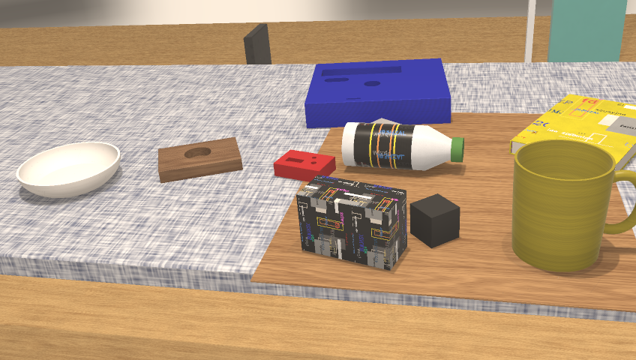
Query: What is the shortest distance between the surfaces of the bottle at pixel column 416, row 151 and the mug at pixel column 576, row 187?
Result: around 13 cm
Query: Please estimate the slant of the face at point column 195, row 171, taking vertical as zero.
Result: around 0 deg
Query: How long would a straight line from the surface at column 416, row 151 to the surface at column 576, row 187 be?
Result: around 24 cm
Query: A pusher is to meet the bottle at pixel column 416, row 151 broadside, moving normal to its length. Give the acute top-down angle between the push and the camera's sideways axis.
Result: around 71 deg
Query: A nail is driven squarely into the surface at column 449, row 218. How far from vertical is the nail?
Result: around 90 deg
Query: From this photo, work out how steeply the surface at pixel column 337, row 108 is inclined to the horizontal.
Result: around 90 deg
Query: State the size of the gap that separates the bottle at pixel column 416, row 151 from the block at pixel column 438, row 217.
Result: around 10 cm
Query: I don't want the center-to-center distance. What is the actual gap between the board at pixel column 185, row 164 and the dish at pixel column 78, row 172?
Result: around 5 cm
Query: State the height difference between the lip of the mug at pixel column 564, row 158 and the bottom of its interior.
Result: around 9 cm
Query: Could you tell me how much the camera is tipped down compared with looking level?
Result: around 27 deg
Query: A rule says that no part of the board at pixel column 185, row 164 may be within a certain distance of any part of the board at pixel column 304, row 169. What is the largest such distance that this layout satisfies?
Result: around 5 cm
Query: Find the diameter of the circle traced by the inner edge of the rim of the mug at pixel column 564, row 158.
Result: around 8 cm
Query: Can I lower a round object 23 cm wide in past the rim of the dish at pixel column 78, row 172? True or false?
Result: false
